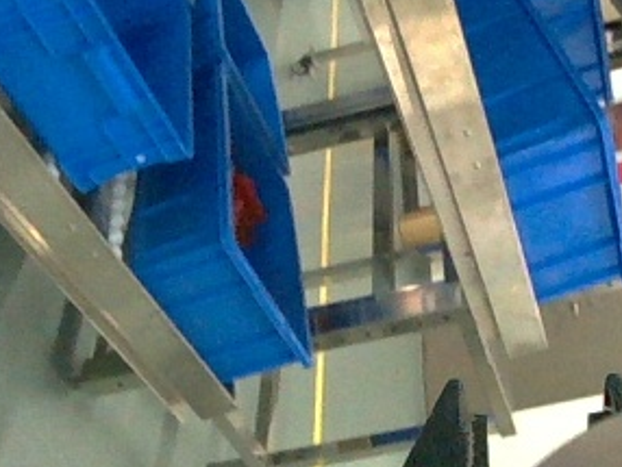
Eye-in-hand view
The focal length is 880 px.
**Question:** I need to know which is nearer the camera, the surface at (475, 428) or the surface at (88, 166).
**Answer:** the surface at (475, 428)

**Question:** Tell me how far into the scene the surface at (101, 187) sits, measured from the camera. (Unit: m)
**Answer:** about 1.31 m

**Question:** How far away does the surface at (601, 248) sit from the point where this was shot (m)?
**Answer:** about 1.25 m

